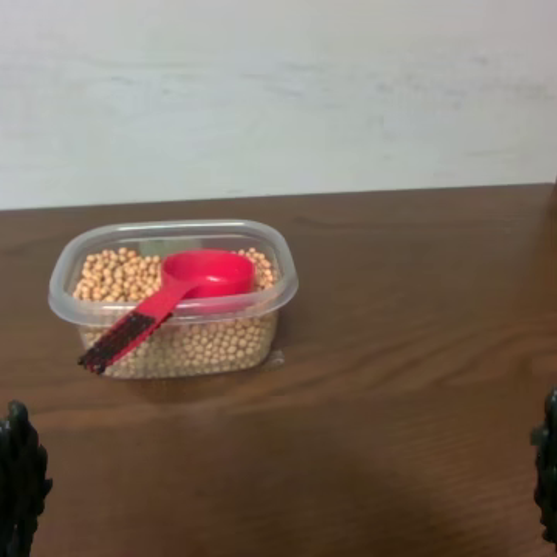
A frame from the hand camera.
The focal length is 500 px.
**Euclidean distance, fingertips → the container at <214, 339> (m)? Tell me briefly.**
Around 0.232 meters to the container at <214, 339>.

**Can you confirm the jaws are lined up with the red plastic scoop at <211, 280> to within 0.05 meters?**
No

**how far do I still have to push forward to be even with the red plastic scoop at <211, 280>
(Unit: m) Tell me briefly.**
Something like 0.250 meters.

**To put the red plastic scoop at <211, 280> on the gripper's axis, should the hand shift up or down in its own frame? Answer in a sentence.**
Shift down.

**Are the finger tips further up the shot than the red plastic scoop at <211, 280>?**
No.

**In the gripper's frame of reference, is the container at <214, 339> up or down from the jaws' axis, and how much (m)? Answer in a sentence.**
It's 0.100 meters down in the gripper's frame.

